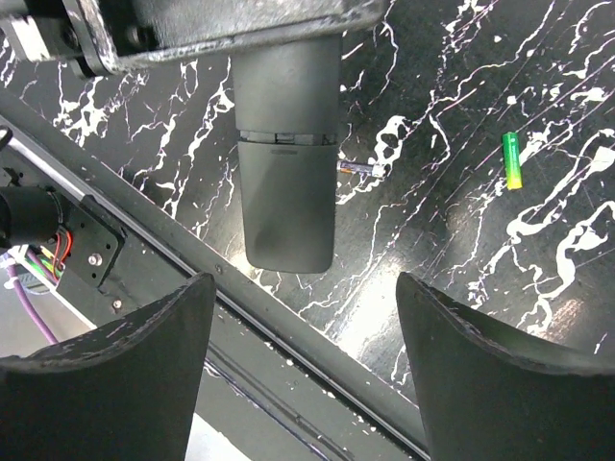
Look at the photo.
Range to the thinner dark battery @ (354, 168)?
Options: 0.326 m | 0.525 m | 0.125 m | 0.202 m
0.326 m
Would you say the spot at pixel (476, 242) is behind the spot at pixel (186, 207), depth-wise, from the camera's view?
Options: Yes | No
No
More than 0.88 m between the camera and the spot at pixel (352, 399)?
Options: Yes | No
No
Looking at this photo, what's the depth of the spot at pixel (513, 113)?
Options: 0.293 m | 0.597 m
0.293 m
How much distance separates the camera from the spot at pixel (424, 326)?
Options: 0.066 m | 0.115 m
0.115 m
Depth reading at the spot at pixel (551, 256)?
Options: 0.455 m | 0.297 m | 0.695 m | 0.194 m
0.297 m
